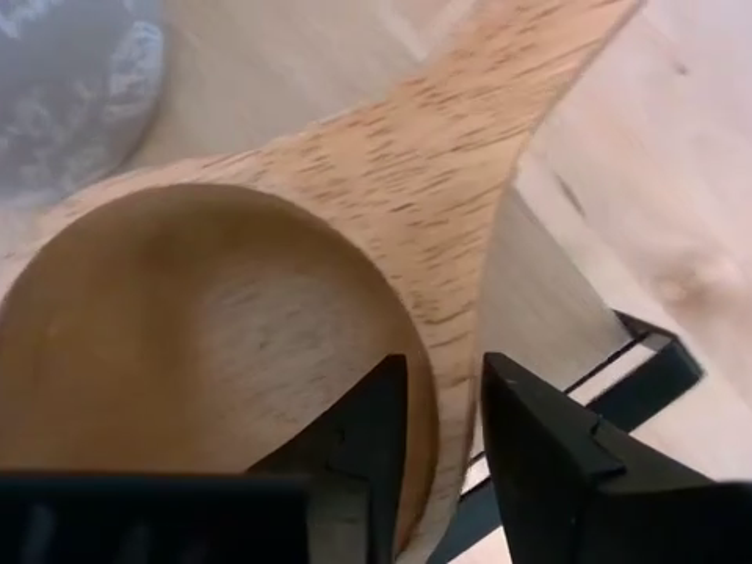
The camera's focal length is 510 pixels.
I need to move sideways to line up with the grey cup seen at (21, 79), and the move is 7.9 centimeters to the left.
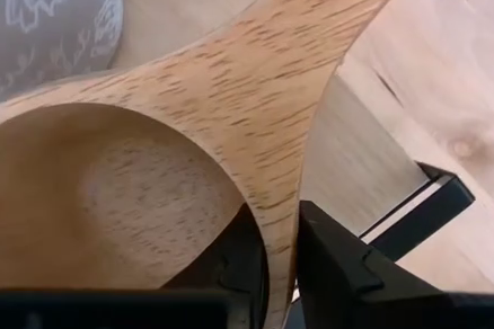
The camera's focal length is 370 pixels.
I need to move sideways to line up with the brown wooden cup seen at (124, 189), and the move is 5.2 centimeters to the left.
